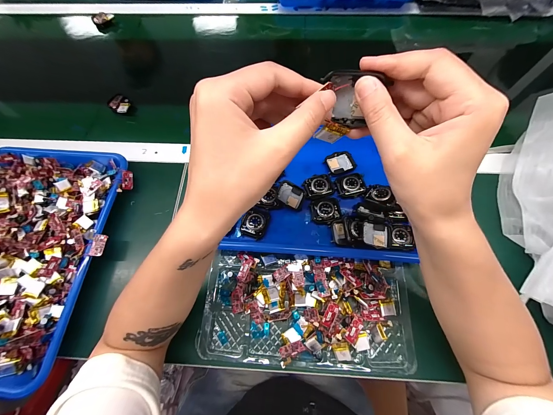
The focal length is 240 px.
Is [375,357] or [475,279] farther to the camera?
[375,357]

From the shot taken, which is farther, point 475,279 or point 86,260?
point 86,260

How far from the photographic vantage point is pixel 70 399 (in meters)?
0.205

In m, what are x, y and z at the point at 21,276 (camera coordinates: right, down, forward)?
(-0.341, 0.093, 0.322)

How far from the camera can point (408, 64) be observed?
144 mm

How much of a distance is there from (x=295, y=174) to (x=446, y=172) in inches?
9.58

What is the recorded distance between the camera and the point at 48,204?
0.361 m

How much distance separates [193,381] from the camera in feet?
1.483

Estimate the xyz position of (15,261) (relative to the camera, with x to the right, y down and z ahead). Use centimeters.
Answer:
(-35.4, 7.3, 32.7)

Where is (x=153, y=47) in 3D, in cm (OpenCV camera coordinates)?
(-65.2, -84.8, 127.2)

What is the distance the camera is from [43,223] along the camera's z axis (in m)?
0.347

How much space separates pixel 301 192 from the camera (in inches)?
14.25

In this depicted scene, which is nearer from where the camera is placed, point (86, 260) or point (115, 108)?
point (86, 260)

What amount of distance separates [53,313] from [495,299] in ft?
1.607

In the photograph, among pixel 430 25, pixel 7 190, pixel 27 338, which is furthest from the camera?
pixel 430 25

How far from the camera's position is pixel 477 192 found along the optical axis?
1.293 ft

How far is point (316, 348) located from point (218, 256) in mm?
172

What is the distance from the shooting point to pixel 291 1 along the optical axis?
58.5 cm

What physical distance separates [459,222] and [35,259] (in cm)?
48.7

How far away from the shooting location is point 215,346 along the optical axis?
0.998 feet

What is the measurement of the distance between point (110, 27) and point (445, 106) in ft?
2.596

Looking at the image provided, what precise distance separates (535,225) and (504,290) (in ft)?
0.628

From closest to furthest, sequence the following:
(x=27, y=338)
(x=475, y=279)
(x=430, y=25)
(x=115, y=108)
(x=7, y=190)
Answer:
(x=475, y=279), (x=27, y=338), (x=7, y=190), (x=115, y=108), (x=430, y=25)
